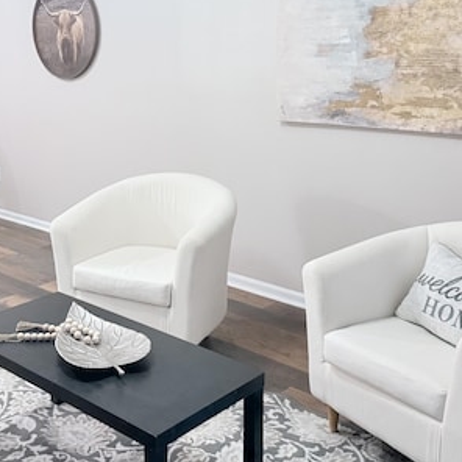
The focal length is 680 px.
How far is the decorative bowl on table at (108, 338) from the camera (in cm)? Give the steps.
Edges: (62, 324), (144, 362)
Physical span ≈ 27.4 cm
Span in the image = √((144 − 62)² + (362 − 324)²) = 90 px
Distance = focal length × physical span / span in the image = 680 × 27.4 / 90 = 207.0 cm
